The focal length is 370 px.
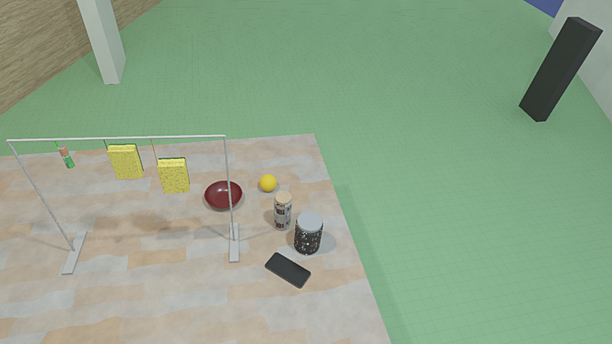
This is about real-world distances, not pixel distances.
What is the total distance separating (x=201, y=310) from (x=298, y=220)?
39.1 cm

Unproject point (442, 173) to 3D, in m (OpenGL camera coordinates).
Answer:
(0.977, -0.012, -2.662)

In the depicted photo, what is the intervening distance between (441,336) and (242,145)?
131.9 cm

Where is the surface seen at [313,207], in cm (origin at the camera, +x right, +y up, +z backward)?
(3.0, -13.6, -141.6)

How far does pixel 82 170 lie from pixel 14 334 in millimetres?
639

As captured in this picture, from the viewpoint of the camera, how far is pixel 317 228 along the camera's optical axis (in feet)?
3.859

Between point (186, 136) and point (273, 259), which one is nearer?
point (186, 136)

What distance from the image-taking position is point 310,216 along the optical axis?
1.208 metres

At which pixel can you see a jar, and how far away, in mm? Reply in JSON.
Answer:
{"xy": [308, 233], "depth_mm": 1178}

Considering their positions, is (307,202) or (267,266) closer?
(267,266)

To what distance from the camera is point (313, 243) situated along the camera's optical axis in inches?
47.80

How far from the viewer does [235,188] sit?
1429 mm

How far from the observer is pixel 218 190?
142.9cm

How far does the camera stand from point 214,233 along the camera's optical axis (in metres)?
1.294

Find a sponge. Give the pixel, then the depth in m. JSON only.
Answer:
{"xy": [126, 160], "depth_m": 0.966}

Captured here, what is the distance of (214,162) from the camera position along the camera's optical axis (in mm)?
1556

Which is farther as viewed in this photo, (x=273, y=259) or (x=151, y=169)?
(x=151, y=169)

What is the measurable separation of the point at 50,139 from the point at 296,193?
2.708 ft

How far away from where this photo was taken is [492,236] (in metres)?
2.279

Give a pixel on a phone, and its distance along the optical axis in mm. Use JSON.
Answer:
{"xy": [287, 269], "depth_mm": 1205}
